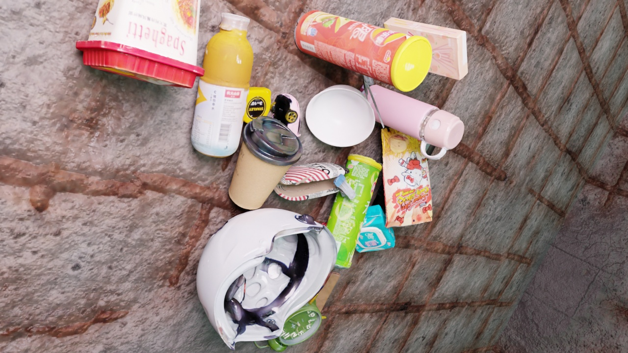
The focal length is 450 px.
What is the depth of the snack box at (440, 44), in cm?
80.0
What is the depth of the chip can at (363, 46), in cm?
64.6
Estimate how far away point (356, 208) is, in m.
0.849
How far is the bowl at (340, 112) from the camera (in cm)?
78.2
